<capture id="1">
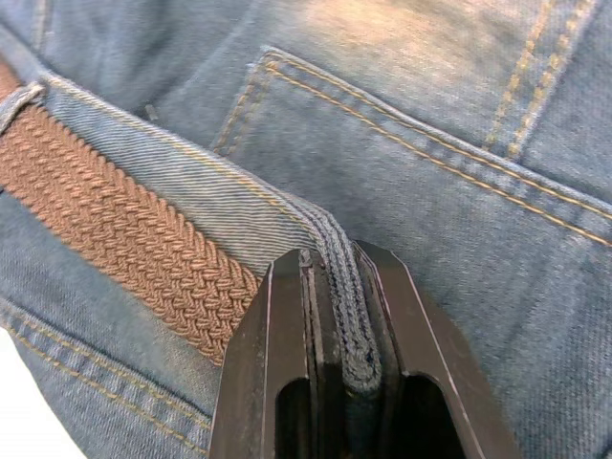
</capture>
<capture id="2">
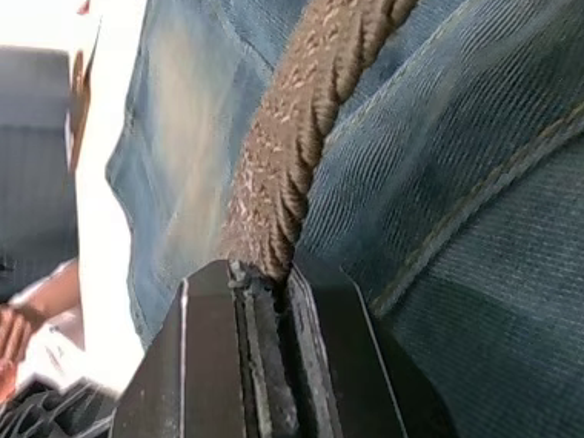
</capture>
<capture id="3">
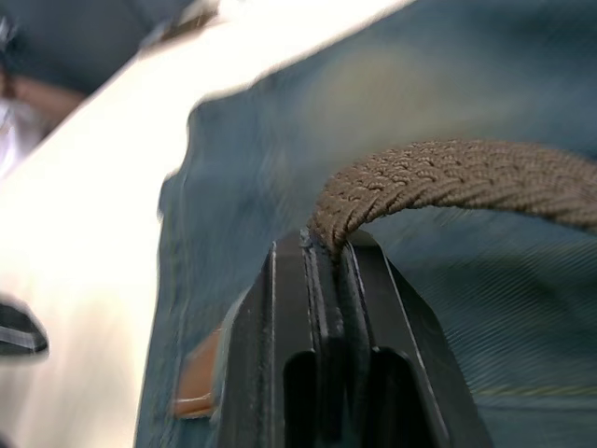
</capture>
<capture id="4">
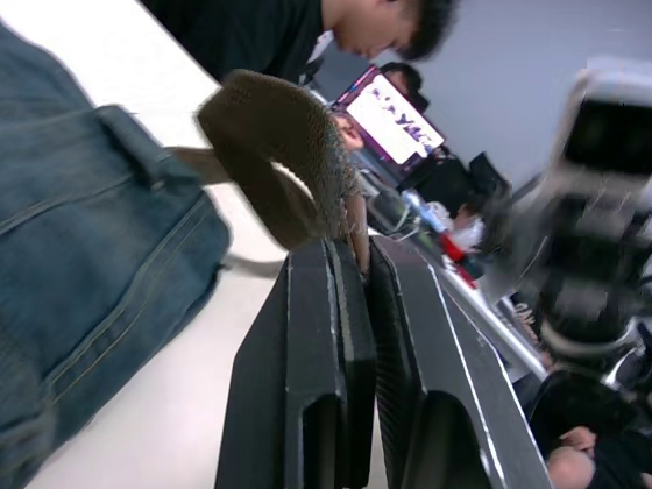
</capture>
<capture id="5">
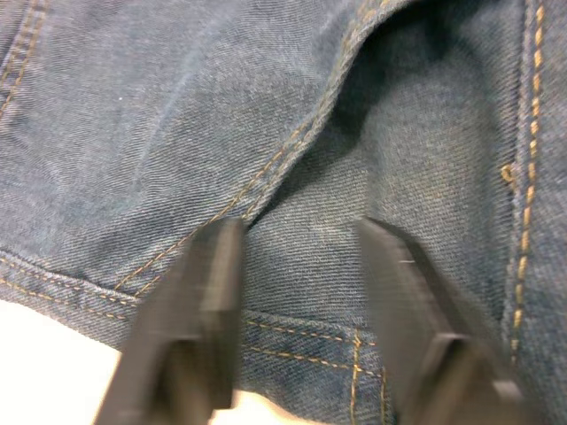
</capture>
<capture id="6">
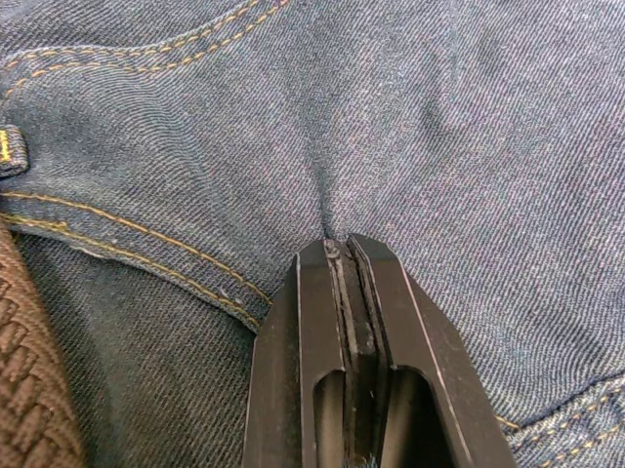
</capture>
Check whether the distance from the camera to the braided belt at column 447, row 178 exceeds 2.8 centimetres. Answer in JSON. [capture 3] {"estimate": true}
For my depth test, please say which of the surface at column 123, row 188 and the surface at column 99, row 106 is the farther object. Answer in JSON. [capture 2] {"estimate": "surface at column 99, row 106"}
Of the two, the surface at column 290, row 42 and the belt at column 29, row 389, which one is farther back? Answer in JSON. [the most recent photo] {"estimate": "surface at column 290, row 42"}
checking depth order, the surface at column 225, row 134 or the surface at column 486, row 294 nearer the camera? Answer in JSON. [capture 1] {"estimate": "surface at column 486, row 294"}
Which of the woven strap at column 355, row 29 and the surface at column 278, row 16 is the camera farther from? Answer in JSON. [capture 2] {"estimate": "surface at column 278, row 16"}
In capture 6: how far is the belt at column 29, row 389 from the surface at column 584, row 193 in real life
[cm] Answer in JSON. {"estimate_cm": 13.1}
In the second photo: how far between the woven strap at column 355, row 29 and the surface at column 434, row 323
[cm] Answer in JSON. {"estimate_cm": 6.0}
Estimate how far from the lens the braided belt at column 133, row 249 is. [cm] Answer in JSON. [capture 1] {"estimate_cm": 10.9}
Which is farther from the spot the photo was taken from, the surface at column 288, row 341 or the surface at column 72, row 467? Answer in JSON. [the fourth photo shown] {"estimate": "surface at column 72, row 467"}
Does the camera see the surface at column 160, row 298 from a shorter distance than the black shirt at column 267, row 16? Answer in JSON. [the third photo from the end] {"estimate": true}
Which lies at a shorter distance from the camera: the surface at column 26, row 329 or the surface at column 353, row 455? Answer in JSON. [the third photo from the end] {"estimate": "surface at column 353, row 455"}
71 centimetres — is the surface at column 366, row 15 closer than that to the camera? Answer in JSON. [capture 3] {"estimate": true}
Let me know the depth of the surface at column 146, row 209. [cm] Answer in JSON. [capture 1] {"estimate_cm": 11.0}
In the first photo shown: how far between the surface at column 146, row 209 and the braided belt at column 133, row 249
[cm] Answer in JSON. {"estimate_cm": 1.2}
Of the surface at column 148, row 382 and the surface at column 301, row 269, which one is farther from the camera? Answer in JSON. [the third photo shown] {"estimate": "surface at column 148, row 382"}
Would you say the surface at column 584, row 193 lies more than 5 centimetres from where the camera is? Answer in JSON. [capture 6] {"estimate": true}
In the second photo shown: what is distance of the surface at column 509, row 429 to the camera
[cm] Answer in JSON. {"estimate_cm": 9.8}
